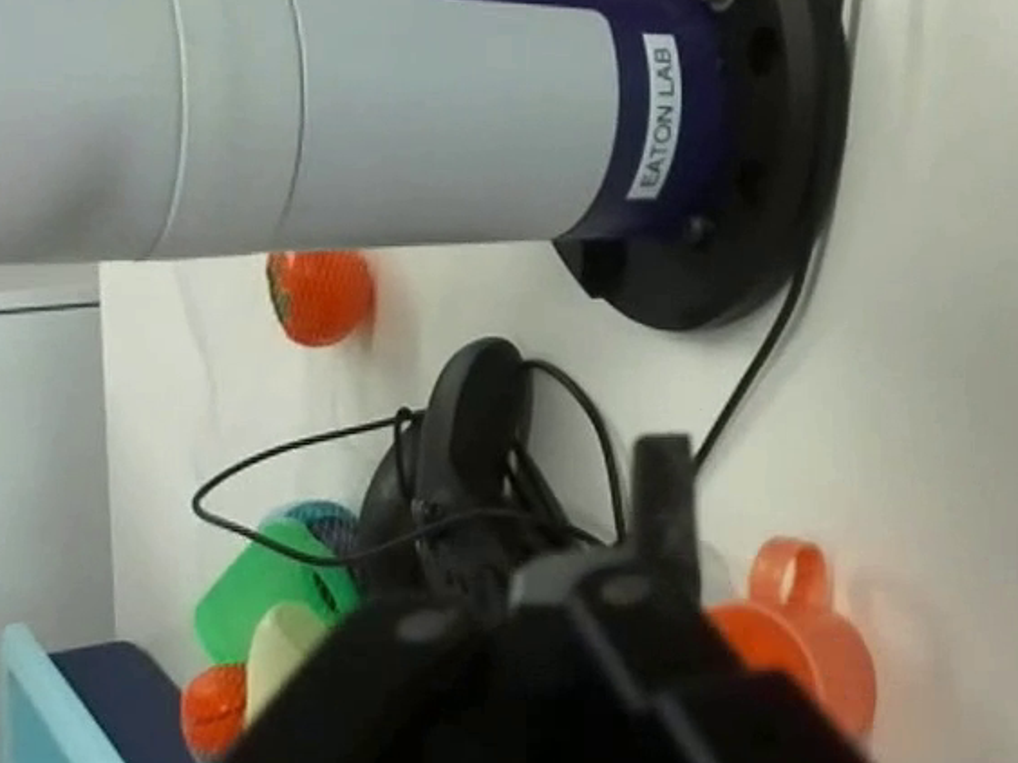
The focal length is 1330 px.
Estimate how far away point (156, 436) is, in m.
0.977
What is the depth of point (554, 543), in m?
0.523
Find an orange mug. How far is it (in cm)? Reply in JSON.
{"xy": [791, 639], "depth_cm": 40.4}
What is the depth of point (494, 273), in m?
0.586
